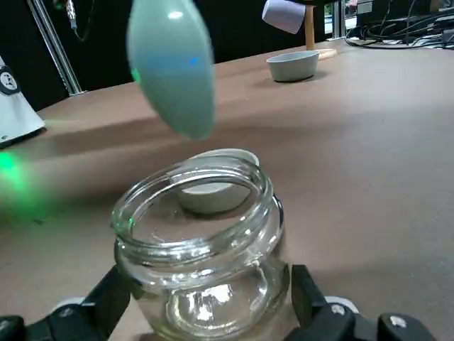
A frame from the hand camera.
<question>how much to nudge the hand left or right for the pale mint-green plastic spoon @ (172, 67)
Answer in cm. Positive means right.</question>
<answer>-2.9</answer>
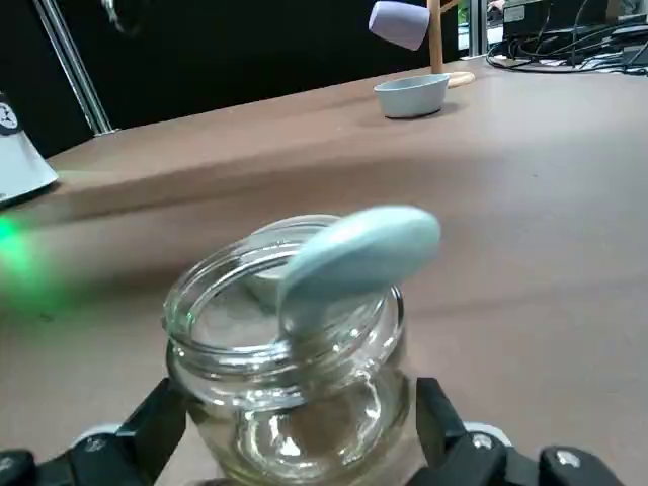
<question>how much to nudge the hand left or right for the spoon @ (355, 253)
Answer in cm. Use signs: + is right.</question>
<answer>+1.8</answer>
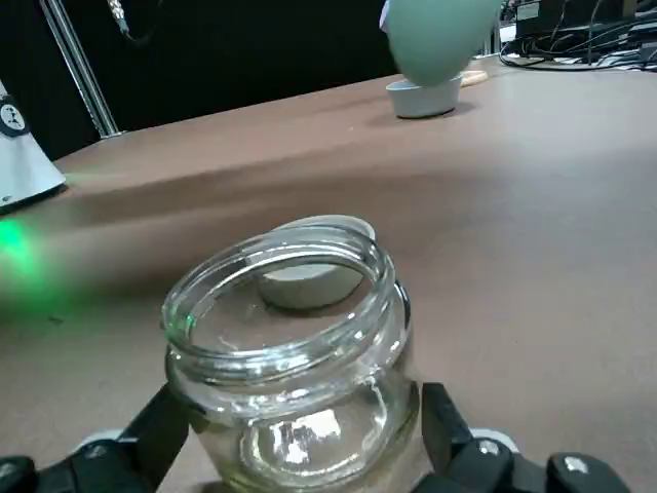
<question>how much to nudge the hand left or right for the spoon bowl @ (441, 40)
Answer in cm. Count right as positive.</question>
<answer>+11.4</answer>
